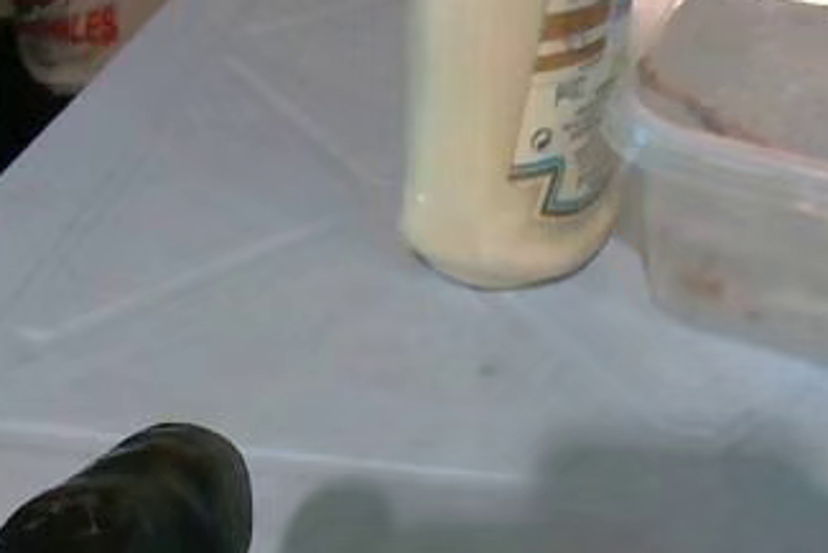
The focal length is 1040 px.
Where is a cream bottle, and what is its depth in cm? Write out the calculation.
Location: (513, 80)
Edges: (410, 53), (622, 56)
Size in pixels = √((622 − 410)² + (56 − 53)²) = 212 px
True size ≈ 4.3 cm
Distance from the camera = focal length × true size ÷ size in pixels = 1040 × 4.3 ÷ 212 = 21.1 cm
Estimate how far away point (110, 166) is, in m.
0.275
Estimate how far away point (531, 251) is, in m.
0.226
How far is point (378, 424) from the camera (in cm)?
20.4
